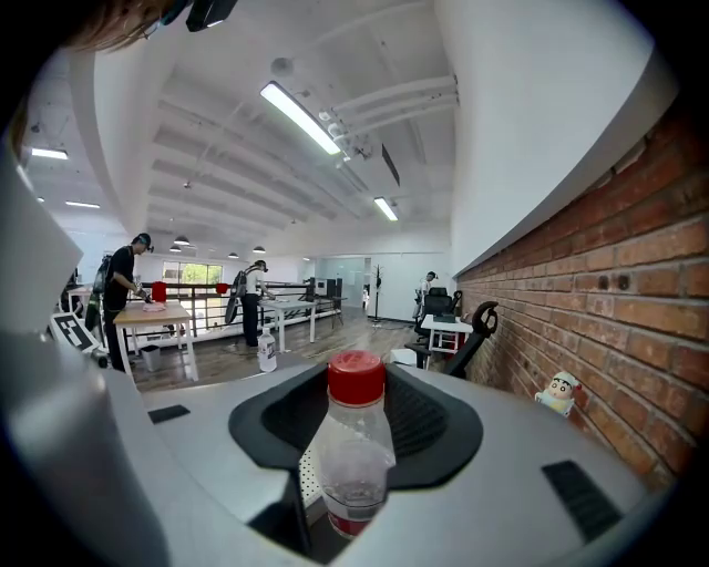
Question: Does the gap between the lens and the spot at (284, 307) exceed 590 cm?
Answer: no

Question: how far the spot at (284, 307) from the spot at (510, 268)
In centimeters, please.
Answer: 263.6 cm

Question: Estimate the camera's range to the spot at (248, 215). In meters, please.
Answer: 4.995 m

